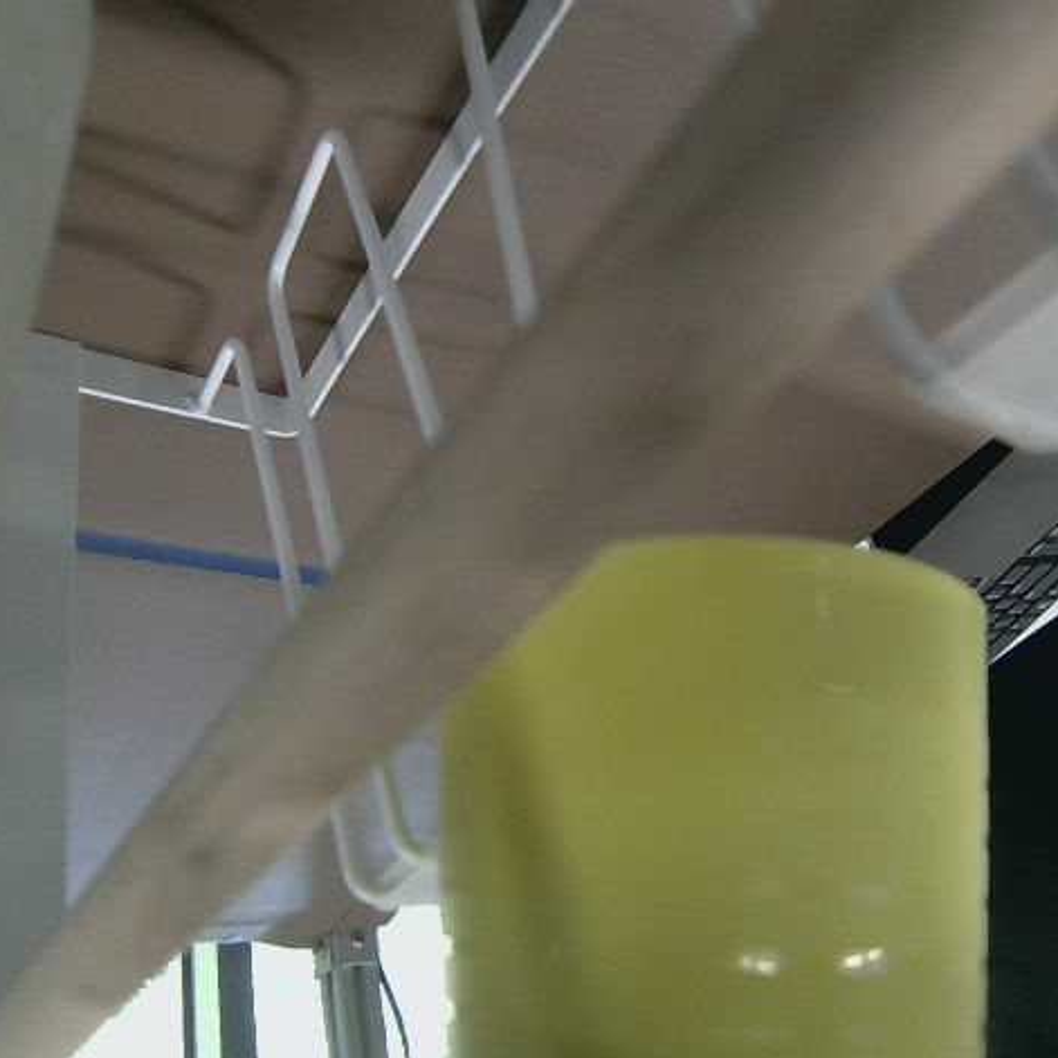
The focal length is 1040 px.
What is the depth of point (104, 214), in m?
0.232
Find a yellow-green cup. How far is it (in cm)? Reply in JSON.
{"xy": [713, 776], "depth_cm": 9.8}
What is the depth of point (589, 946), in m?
0.100
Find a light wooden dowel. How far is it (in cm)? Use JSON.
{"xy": [861, 117], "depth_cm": 5.3}
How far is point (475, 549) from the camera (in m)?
0.066
